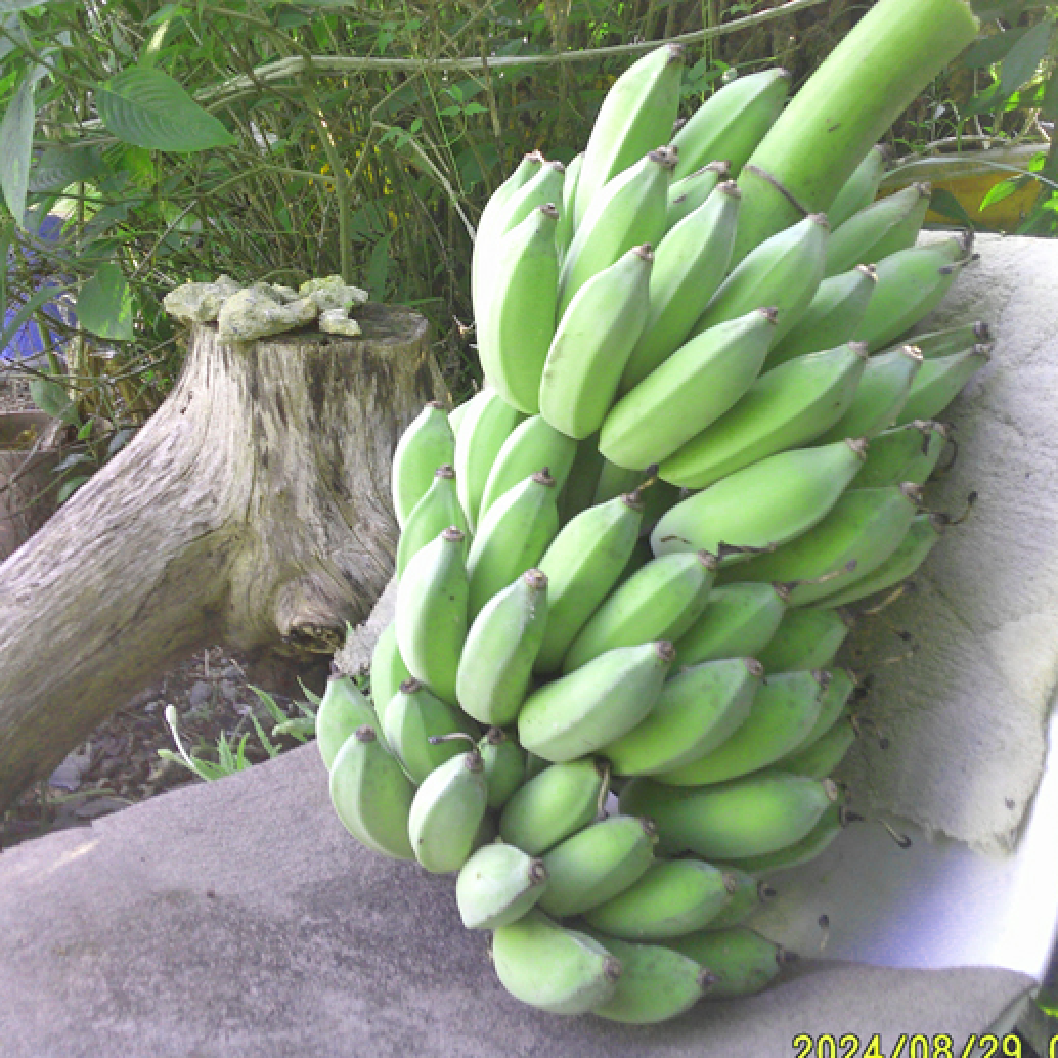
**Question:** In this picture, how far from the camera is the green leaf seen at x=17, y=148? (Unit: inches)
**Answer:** Along the camera's viewing axis, the green leaf seen at x=17, y=148 is 35.1in out.

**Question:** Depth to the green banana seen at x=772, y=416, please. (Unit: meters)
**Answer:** Seen from the camera, the green banana seen at x=772, y=416 lies at a depth of 0.575m.

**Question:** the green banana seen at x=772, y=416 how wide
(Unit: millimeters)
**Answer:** The estimated width of the green banana seen at x=772, y=416 is 39mm.

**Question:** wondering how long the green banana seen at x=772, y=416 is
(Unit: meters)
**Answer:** End to end, the green banana seen at x=772, y=416 spans about 0.127m.

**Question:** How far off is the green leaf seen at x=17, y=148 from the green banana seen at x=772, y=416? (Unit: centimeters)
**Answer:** The 3D distance between the green banana seen at x=772, y=416 and the green leaf seen at x=17, y=148 comes to 68.9cm.

